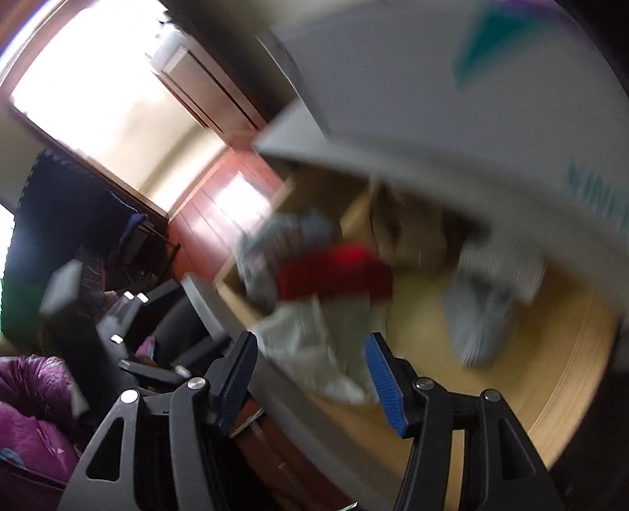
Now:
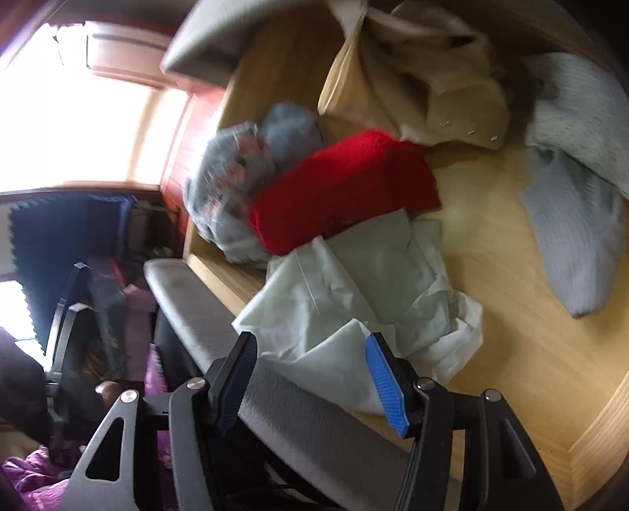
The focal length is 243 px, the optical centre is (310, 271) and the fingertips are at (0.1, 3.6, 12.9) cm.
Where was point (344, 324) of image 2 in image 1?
[319, 347]
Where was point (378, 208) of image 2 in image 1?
[355, 288]
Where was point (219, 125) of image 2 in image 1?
[275, 208]
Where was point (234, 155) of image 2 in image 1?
[285, 235]
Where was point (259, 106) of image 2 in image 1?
[300, 203]
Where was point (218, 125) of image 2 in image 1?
[274, 208]
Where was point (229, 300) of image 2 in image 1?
[244, 318]
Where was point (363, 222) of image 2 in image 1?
[344, 294]
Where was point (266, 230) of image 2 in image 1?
[287, 283]
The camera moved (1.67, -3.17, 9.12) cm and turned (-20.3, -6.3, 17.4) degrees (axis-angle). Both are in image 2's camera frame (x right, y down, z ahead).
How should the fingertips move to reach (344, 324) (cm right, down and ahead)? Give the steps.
Same point in image 1: (319, 347)
Lens distortion: too large to triangulate
Estimated depth ≈ 11.6 cm
Right of the camera = (x - centre x) × depth / focal length = (344 - 310) × 11.6 / 243 = 1.6 cm
Down from the camera = (y - centre y) × depth / focal length = (324 - 271) × 11.6 / 243 = 2.5 cm
Offset = (right, down, depth) - fingertips = (1.6, 2.5, 11.6) - (0.1, 3.6, 12.9) = (1.5, -1.1, -1.3) cm
If I closed now, would that point be between the fingertips? maybe
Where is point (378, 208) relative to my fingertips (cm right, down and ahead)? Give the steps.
Same point in image 1: (355, 288)
Lens distortion: too large to triangulate
Estimated depth ≈ 13.5 cm
Right of the camera ≈ 4.0 cm
Down from the camera ≈ -3.6 cm
Offset = (right, down, depth) - fingertips = (4.0, -3.6, 13.5) - (0.1, 3.6, 12.9) = (3.9, -7.2, 0.6) cm
If I closed now, would that point be between the fingertips? no
